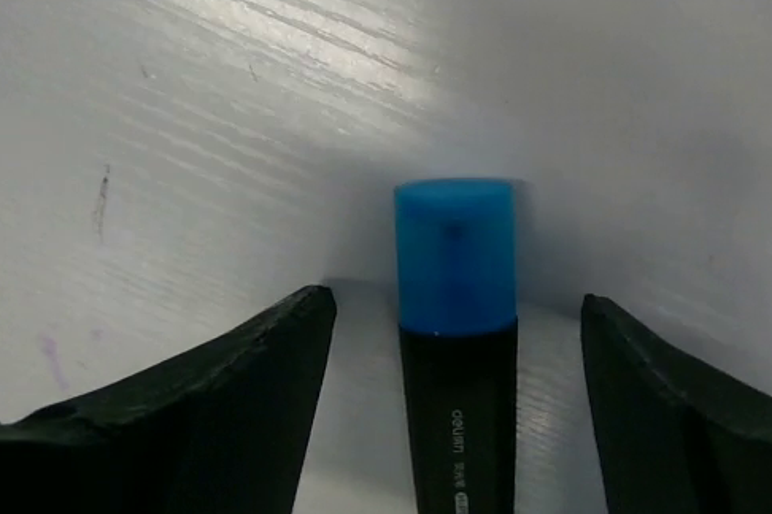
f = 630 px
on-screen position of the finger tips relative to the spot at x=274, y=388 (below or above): above
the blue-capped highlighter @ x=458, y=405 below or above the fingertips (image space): below
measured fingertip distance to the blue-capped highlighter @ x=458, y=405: 2 cm
